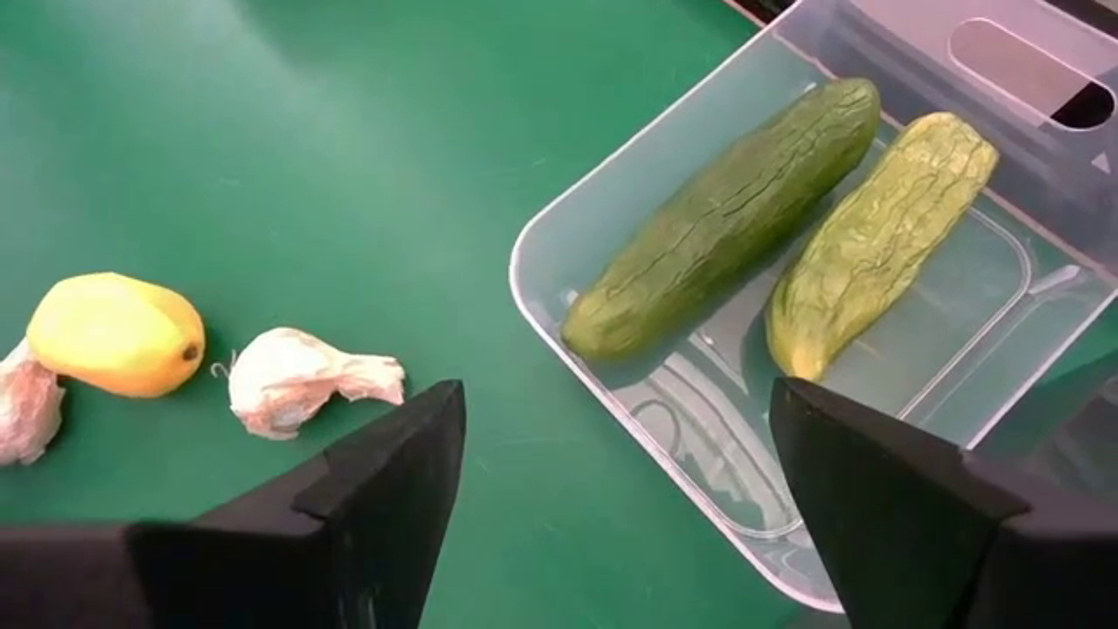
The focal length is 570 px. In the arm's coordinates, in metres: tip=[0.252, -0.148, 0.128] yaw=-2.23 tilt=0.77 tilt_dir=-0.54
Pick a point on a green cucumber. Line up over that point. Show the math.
Green cucumber: pixel (731, 217)
Where the gripper would land: (621, 481)
Gap right in the picture ≈ 0.046 m
Gap up in the picture ≈ 0.090 m
Picture right, in the arm's axes = (cos(yaw), sin(yaw)) = (cos(-2.23), sin(-2.23)) = (-0.612, -0.790)
Picture up, in the arm's axes = (-sin(yaw), cos(yaw)) = (0.790, -0.612)
Move = gap right × picture right + gap up × picture up = 0.046 × (-0.612, -0.790) + 0.090 × (0.790, -0.612) = (0.043, -0.091) m
New position = tip + move = (0.252, -0.148) + (0.043, -0.091) = (0.295, -0.239) m
Length of the move = √(0.043² + (-0.091)²) = 0.101 m
Lined up already (within 0.02 m)? 0.101 ≥ 0.02, so no
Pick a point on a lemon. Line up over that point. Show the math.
Lemon: pixel (114, 329)
Where the gripper would land: (621, 481)
Gap right in the picture ≈ -0.202 m
Gap up in the picture ≈ 0.056 m
Picture right, in the arm's axes = (cos(yaw), sin(yaw)) = (cos(-2.23), sin(-2.23)) = (-0.612, -0.790)
Picture up, in the arm's axes = (-sin(yaw), cos(yaw)) = (0.790, -0.612)
Move = gap right × picture right + gap up × picture up = -0.202 × (-0.612, -0.790) + 0.056 × (0.790, -0.612) = (0.168, 0.125) m
New position = tip + move = (0.252, -0.148) + (0.168, 0.125) = (0.420, -0.023) m
Length of the move = √(0.168² + 0.125²) = 0.209 m
Lined up already (within 0.02 m)? 0.209 ≥ 0.02, so no
